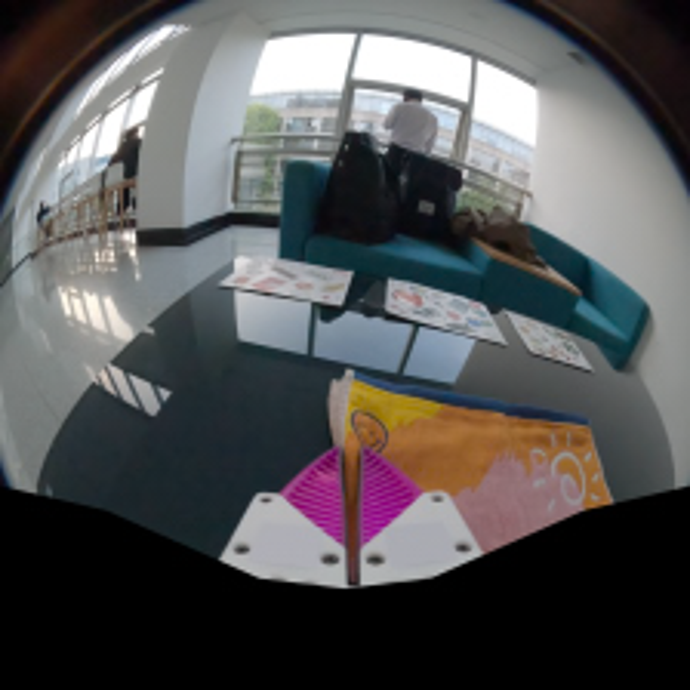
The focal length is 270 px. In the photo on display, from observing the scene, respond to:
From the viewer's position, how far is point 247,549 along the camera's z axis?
0.209 ft

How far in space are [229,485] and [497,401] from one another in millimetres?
269

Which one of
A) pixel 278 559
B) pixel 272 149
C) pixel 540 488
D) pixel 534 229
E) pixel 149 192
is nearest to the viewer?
pixel 278 559

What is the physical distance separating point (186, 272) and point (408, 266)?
1593 mm

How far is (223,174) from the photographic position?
2.248m

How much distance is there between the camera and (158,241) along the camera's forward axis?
207.5 centimetres

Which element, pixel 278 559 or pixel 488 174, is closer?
pixel 278 559

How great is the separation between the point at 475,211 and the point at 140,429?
1245 millimetres

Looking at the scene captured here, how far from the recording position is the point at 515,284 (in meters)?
0.768

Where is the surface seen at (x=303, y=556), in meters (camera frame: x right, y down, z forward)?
(-0.013, 0.066, 0.063)

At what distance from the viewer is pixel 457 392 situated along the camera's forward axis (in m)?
0.279

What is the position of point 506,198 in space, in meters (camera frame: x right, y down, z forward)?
(1.735, -1.568, 2.186)

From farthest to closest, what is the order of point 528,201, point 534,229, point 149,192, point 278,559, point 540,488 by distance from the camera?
point 528,201 → point 149,192 → point 534,229 → point 540,488 → point 278,559

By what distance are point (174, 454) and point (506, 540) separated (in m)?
0.272

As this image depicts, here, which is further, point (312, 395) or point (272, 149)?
point (272, 149)

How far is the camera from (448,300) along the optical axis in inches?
18.93

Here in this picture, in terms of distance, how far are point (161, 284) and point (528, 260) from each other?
6.650 ft

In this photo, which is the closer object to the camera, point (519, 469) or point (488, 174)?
point (519, 469)

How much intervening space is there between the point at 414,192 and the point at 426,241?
24.6 cm

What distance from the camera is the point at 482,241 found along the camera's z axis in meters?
0.883

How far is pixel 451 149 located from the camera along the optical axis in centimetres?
209.6

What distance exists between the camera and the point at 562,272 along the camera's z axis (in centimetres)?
121.0

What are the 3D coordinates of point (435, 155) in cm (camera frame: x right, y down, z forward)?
(94.1, -196.6, 217.3)
